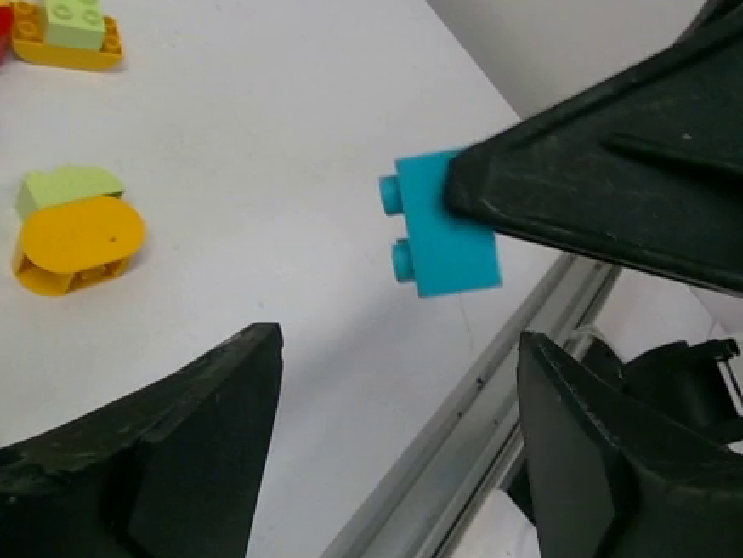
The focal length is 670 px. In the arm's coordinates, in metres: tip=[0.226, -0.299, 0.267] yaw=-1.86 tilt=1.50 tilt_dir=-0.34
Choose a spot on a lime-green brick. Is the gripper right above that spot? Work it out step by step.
Lime-green brick: at (72, 17)
Spot straight below the gripper: (96, 544)
Gap right in the picture ≈ -0.101 m
Gap up in the picture ≈ 0.275 m
Picture right, in the arm's axes = (cos(yaw), sin(yaw)) = (cos(-1.86), sin(-1.86)) = (-0.285, -0.958)
Picture up, in the arm's axes = (-sin(yaw), cos(yaw)) = (0.958, -0.285)
Move = gap right × picture right + gap up × picture up = -0.101 × (-0.285, -0.958) + 0.275 × (0.958, -0.285) = (0.292, 0.018) m
Goal = tip + move = (0.226, -0.299) + (0.292, 0.018) = (0.518, -0.281) m
Length of the move = √(0.292² + 0.018²) = 0.293 m
Lined up (within 0.02 m)? 0.293 ≥ 0.02, so no
